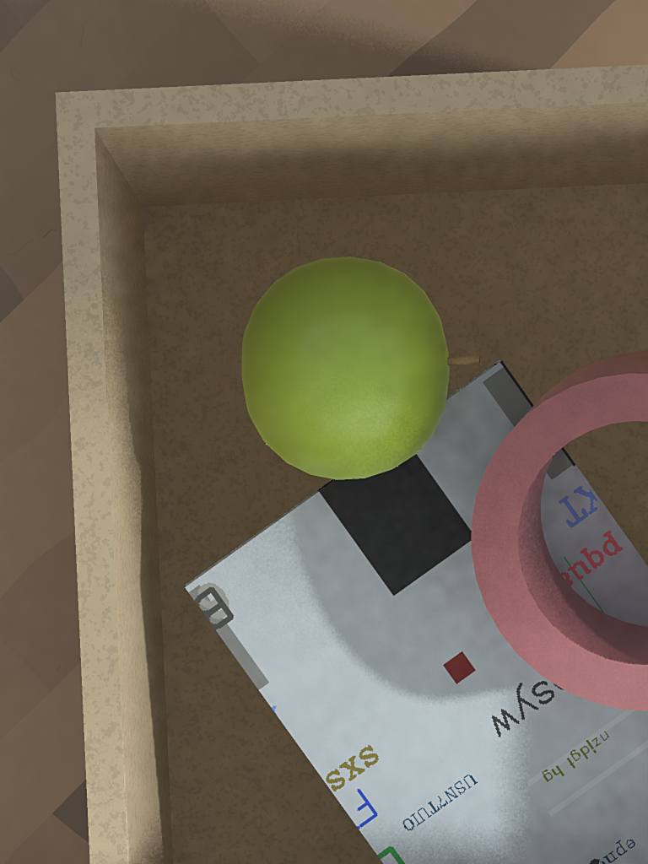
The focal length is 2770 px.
[request] Need the farther of pixel column 168, row 507 and pixel column 628, row 640 from the camera.
[reply] Pixel column 168, row 507
[request] Estimate how far from the lens pixel column 294, row 471 is. A rough figure will do.
[reply] Roughly 102 cm
[request] What's the 3D distance pixel column 308, row 228 to pixel column 168, row 507? A rough figure will do.
[reply] Roughly 12 cm
[request] Estimate how far from the lens pixel column 463, row 261 is. A rough figure will do.
[reply] Roughly 102 cm
